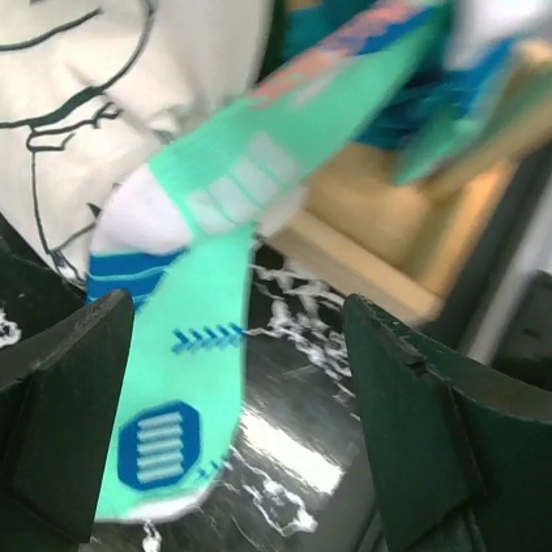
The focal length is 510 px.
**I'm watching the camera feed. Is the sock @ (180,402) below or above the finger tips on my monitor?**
below

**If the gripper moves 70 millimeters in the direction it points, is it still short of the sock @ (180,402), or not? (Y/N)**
N

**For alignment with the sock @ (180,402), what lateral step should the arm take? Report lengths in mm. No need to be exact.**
33 millimeters left

